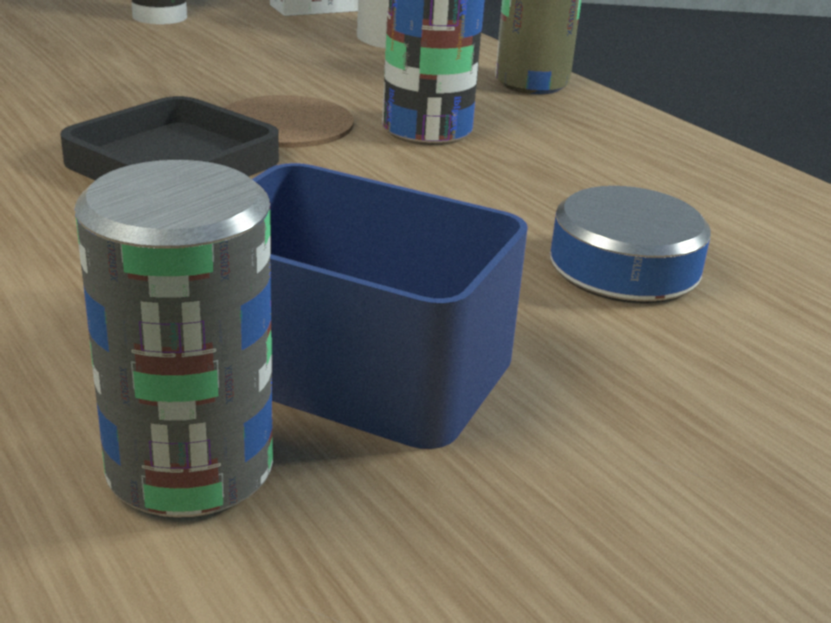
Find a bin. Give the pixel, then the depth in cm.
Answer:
[377, 330], 43.0 cm

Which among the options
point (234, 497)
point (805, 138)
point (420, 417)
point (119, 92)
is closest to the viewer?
point (234, 497)

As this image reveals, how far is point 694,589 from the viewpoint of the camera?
38.7cm

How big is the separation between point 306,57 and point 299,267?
1.713ft

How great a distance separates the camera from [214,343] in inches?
14.37

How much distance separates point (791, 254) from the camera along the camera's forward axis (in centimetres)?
63.3

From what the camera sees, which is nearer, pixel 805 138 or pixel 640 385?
pixel 640 385

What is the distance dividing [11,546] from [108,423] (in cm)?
5.6

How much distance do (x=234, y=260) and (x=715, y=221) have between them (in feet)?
1.321

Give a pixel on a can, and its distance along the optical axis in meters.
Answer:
(179, 333), 0.358 meters

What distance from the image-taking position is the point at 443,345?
424 mm

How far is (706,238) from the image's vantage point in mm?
571

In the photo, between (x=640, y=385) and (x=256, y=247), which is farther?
(x=640, y=385)

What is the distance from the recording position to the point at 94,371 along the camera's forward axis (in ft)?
1.266

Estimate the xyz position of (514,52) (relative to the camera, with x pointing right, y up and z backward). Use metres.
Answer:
(0.079, 0.207, -0.846)

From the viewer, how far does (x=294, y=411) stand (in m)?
0.467

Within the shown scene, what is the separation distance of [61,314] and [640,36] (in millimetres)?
3048

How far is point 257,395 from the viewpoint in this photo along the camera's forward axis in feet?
1.289

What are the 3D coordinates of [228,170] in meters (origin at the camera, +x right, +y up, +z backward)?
(-0.068, 0.052, -0.387)
